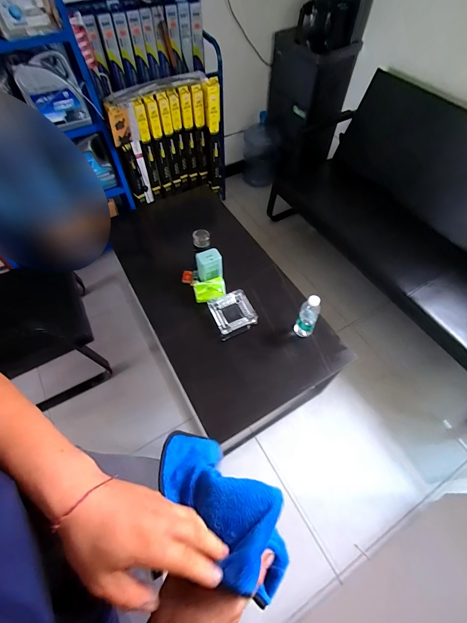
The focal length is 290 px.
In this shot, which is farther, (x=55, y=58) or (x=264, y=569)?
(x=55, y=58)

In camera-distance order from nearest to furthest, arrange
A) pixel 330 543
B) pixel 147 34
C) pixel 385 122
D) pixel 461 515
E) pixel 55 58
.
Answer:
pixel 461 515, pixel 330 543, pixel 55 58, pixel 147 34, pixel 385 122

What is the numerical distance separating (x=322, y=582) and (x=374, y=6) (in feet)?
9.124

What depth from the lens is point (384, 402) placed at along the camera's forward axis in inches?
63.69

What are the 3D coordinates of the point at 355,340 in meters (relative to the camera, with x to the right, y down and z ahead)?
(0.710, 0.168, 1.703)

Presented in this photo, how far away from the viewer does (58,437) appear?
1.030 feet

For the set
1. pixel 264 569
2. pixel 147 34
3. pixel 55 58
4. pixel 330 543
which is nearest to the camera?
pixel 264 569

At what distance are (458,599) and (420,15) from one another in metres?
2.321

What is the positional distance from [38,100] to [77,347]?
43.38 inches

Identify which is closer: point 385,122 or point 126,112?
point 126,112

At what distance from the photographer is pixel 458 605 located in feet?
2.122

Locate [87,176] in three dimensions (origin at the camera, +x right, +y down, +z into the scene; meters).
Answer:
(-0.834, -0.771, 1.676)

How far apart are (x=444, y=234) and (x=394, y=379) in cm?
86.2

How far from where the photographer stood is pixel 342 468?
4.367ft

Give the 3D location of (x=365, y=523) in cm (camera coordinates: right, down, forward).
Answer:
(52.2, 84.3, 116.7)

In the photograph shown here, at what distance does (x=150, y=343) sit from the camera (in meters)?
1.539

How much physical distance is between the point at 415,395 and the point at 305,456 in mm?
693

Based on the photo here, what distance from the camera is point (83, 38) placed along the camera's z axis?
1432mm

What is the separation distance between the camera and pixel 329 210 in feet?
6.808

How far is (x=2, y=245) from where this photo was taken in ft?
5.844

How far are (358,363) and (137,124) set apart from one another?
176.8 centimetres

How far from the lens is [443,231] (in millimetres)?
1645

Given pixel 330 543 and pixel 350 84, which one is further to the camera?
pixel 350 84
